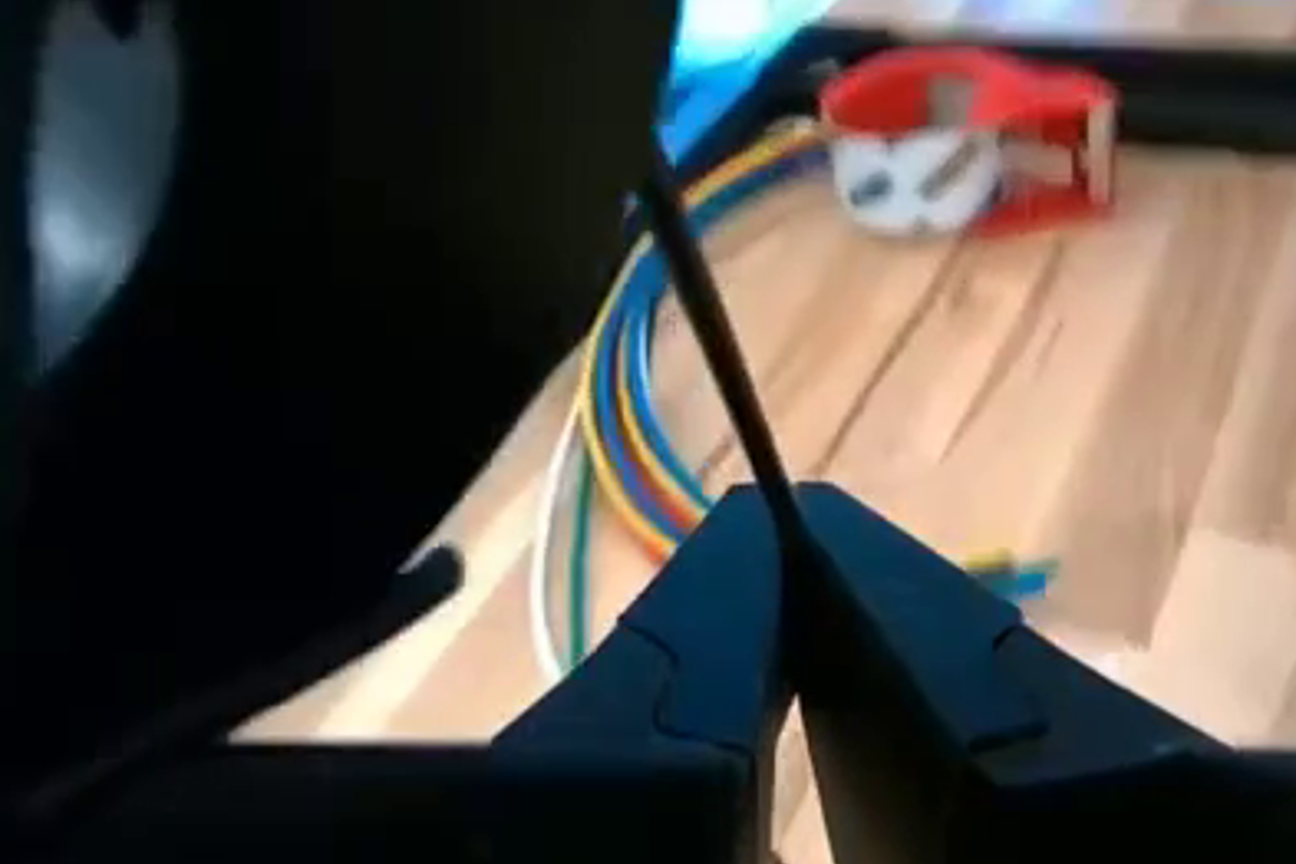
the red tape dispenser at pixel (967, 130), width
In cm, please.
I'd put it at 12.2 centimeters.
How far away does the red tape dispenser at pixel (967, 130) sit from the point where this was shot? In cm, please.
Somewhere near 47.5 centimeters.
